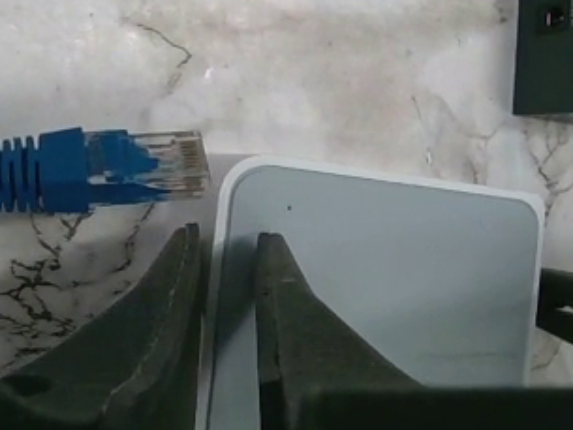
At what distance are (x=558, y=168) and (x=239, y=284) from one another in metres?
0.137

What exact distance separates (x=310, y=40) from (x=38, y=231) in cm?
8.1

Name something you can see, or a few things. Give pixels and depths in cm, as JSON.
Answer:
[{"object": "white switch", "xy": [384, 303], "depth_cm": 17.6}, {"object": "plug", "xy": [153, 158], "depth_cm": 12.9}]

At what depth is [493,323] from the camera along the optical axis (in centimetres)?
19.7

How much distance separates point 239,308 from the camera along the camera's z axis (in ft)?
0.504

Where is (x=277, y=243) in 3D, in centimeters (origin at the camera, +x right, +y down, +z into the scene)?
(-0.2, 0.5, 13.7)

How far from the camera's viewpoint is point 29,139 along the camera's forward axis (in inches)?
4.91

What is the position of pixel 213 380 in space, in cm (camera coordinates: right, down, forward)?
(-1.5, 3.4, 15.4)

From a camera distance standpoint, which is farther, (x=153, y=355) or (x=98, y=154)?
(x=98, y=154)

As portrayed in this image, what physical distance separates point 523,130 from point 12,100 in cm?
15.6

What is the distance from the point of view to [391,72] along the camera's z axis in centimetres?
19.8

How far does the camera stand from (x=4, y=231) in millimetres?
144

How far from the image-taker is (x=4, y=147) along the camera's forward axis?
12.3 cm

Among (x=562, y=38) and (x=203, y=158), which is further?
(x=562, y=38)

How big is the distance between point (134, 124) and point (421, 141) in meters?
0.086

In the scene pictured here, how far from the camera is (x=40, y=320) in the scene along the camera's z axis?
150 millimetres

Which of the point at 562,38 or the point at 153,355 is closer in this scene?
the point at 153,355

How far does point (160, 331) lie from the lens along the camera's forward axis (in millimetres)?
94
